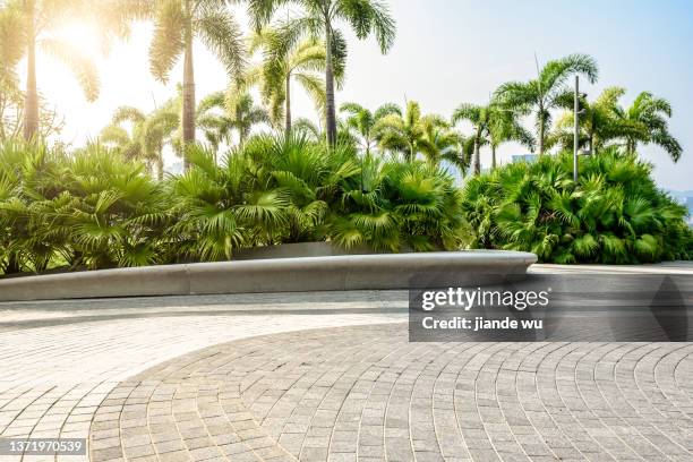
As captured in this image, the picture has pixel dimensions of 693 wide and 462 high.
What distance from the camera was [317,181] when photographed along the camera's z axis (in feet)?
33.6

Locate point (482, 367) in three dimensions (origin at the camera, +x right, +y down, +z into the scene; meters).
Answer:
(1.13, 1.13, 4.50)

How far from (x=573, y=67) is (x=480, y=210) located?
536 inches

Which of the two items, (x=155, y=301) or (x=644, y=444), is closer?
(x=644, y=444)

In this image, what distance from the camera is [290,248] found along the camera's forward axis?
32.6 feet

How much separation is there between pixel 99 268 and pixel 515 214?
12.5 meters

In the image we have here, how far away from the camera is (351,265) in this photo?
918 cm

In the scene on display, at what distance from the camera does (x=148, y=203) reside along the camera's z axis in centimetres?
970

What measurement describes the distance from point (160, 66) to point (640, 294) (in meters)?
18.0

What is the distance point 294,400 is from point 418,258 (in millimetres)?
5742

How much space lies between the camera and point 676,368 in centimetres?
451

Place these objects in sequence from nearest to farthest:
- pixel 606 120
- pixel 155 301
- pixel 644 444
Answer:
pixel 644 444 → pixel 155 301 → pixel 606 120

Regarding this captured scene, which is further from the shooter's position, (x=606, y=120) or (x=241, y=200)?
(x=606, y=120)

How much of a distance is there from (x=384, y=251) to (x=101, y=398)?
676 cm

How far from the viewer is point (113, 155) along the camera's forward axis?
10156mm

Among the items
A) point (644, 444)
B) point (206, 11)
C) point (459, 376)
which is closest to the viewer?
point (644, 444)

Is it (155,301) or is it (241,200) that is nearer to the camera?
(155,301)

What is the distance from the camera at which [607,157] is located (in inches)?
723

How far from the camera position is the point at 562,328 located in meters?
6.20

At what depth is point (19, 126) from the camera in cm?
3170

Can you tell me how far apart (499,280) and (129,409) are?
7965 mm

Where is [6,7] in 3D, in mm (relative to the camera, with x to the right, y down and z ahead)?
(-15432, -10143, 24609)

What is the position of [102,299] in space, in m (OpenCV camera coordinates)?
(-4.03, 1.13, 8.96)
